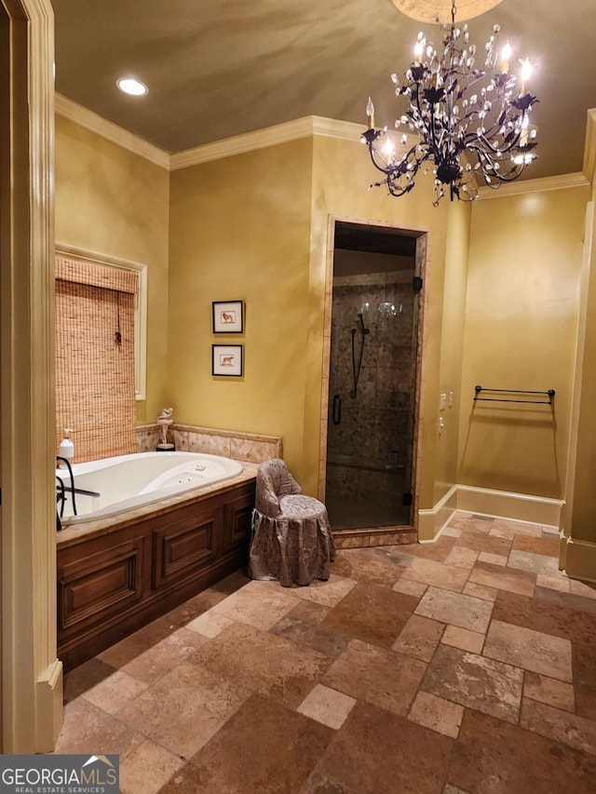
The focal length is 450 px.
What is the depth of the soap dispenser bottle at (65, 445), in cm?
315.8
